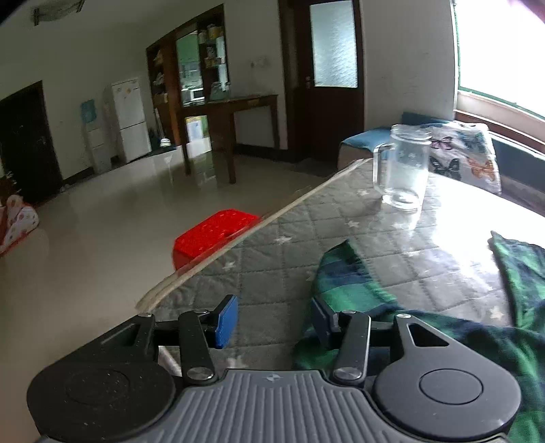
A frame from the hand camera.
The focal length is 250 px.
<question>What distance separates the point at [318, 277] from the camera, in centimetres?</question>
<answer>Roughly 27.7 cm</answer>
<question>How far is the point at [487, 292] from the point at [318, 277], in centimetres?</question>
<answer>Roughly 24.2 cm</answer>
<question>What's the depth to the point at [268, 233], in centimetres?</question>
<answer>Roughly 39.6 cm</answer>
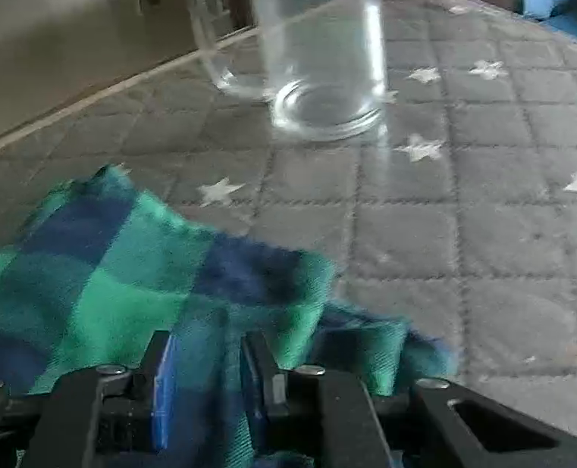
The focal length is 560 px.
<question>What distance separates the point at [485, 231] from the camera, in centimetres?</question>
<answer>Roughly 28.1 cm</answer>
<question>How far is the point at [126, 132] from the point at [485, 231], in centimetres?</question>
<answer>Roughly 25.8 cm</answer>
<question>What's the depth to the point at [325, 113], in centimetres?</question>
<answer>Roughly 35.1 cm</answer>
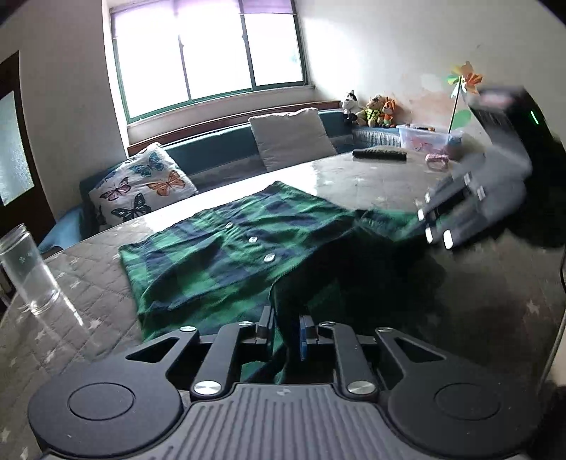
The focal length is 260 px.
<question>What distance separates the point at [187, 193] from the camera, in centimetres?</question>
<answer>Roughly 160.3 cm</answer>
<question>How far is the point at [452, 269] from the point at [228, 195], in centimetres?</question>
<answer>Roughly 48.2 cm</answer>
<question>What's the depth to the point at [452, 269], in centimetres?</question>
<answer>Roughly 27.5 cm</answer>
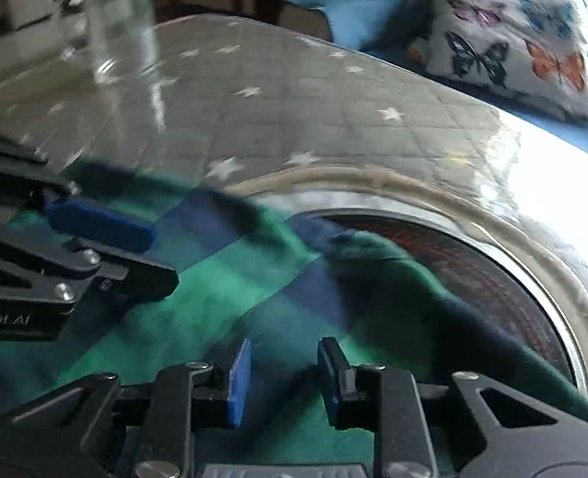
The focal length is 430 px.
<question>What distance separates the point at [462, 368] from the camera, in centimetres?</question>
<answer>Roughly 17.2 cm</answer>
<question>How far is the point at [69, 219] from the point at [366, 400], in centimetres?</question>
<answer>Roughly 14.5 cm</answer>
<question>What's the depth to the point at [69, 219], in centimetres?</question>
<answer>Roughly 16.9 cm</answer>
